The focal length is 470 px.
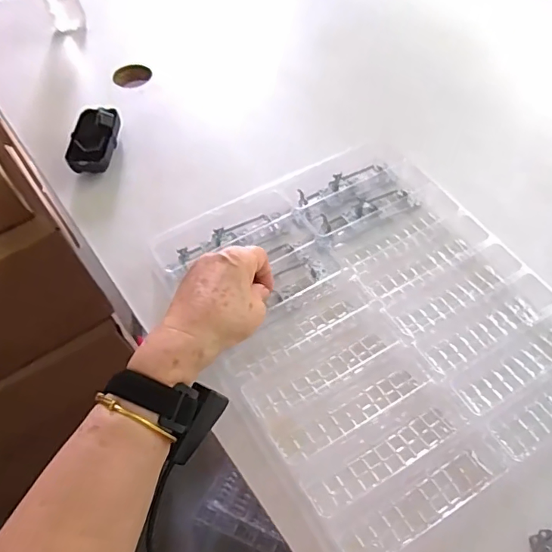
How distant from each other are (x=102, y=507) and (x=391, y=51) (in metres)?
0.82

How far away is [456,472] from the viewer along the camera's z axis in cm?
38.9

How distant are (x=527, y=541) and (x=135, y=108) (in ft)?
2.43

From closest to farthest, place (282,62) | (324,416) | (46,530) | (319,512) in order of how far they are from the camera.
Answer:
1. (46,530)
2. (319,512)
3. (324,416)
4. (282,62)

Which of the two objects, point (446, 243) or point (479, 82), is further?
point (479, 82)

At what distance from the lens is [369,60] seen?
86.1 centimetres

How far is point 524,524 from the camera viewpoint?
35.6cm

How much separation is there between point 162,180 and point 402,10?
0.55 metres

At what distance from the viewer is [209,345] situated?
37.7cm

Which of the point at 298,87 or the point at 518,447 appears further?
the point at 298,87

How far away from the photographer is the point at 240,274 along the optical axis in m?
0.41

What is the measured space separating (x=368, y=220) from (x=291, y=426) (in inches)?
10.60

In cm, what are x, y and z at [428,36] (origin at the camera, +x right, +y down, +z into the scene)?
(26.8, -39.5, 86.3)

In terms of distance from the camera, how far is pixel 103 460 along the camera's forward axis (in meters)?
0.33

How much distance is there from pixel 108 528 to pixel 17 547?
0.05m

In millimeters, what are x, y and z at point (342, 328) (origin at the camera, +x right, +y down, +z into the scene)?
(72, 58, 488)

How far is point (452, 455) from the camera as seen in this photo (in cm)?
40.0

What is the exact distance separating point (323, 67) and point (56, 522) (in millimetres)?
777

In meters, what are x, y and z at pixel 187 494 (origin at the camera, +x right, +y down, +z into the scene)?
(-0.197, 0.503, 1.035)

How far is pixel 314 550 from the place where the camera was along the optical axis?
0.36 meters

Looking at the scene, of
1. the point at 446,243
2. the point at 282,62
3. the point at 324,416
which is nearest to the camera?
the point at 324,416

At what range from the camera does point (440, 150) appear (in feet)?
2.38
